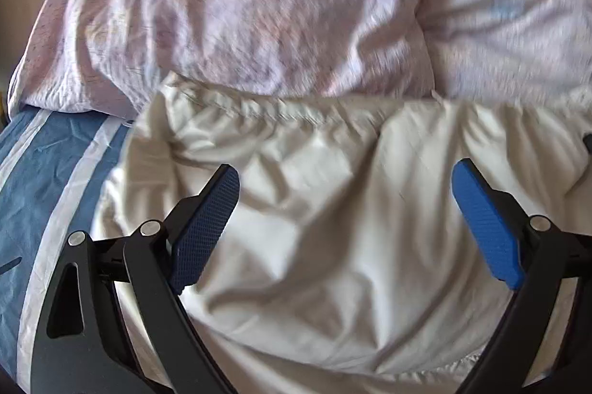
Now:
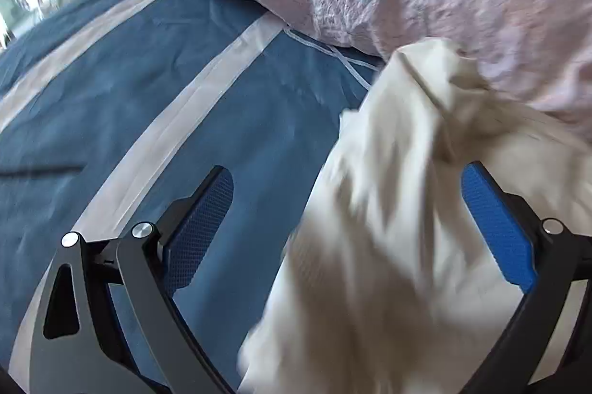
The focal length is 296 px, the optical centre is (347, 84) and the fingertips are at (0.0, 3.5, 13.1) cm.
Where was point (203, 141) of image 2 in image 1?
[81, 220]
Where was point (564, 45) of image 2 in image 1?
[333, 30]
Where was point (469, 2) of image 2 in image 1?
[222, 43]
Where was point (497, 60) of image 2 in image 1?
[268, 76]
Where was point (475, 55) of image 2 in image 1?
[247, 81]
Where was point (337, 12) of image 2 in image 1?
[140, 96]
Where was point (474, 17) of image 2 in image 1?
[231, 52]
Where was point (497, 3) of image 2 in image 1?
[244, 30]
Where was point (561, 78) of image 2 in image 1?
[346, 58]
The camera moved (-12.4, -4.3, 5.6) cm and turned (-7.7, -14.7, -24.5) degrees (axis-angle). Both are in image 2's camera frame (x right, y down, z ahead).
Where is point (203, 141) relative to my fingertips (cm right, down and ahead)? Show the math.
Same point in image 1: (81, 220)
Lens distortion: noticeable, but triangulation still works here
Corrected for the turn = (81, 220) rotated by (7.7, 14.7, 24.5) degrees = (181, 74)
Shift in y = 74 − 141 = -67 px
Pixels from centre = 74 − 84 = -10 px
Depth = (focal length × move down − pixels from centre × move ahead) / shift = (296 × (-4.3) − (-10) × 5.6) / (-67) = (-1272.8 − (-56)) / (-67) = -1216.8 / (-67) = 18.2 cm
Right of the camera ≈ -9.9 cm
Down from the camera ≈ 3.9 cm
Offset = (right, down, depth) − fingertips = (-9.9, 3.9, 18.2) − (0.0, 3.5, 13.1) = (-9.9, 0.4, 5.1) cm
Between the fingers? no
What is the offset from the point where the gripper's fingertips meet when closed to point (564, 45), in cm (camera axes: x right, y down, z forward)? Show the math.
Same point in image 1: (333, 30)
Lens distortion: too large to triangulate
Depth by eye ≈ 23.9 cm
Right of the camera ≈ 22.0 cm
Down from the camera ≈ -3.9 cm
Offset = (right, down, depth) − fingertips = (22.0, -3.9, 23.9) − (0.0, 3.5, 13.1) = (22.0, -7.4, 10.8) cm
Between the fingers? no
